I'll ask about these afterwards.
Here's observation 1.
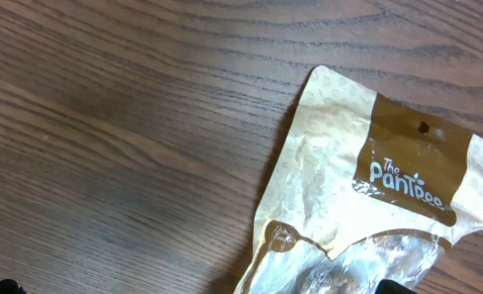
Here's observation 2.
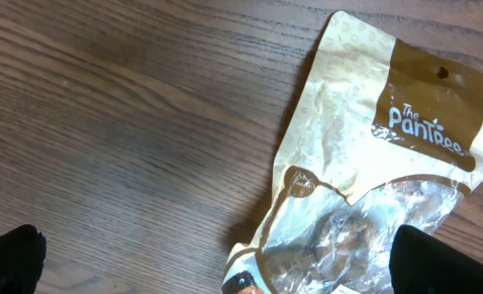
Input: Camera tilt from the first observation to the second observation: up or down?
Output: down
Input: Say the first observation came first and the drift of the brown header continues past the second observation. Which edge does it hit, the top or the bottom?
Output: the top
